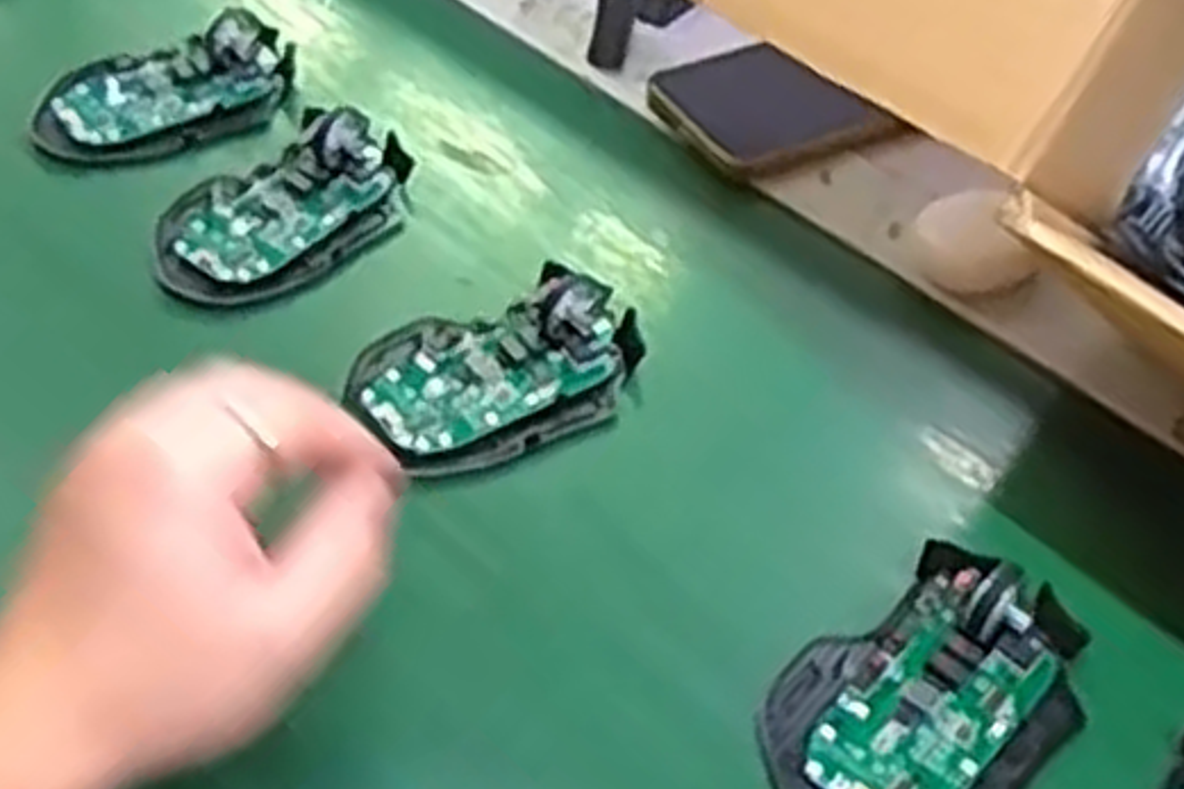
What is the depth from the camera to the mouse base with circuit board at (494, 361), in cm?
58.1
